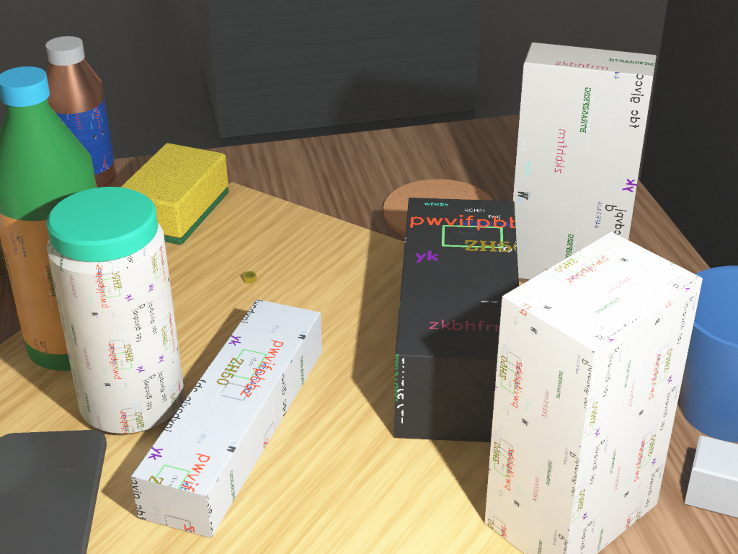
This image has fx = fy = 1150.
Question: i need the depth for the box @ (452, 316)
(Unit: centimeters)
Answer: about 74.2 cm

Question: The sponge @ (181, 187) — depth? (Unit: centimeters)
Answer: about 93.5 cm

Question: What's the camera's distance to the bottle @ (81, 103)? (Unit: centimeters)
Answer: about 96.3 cm

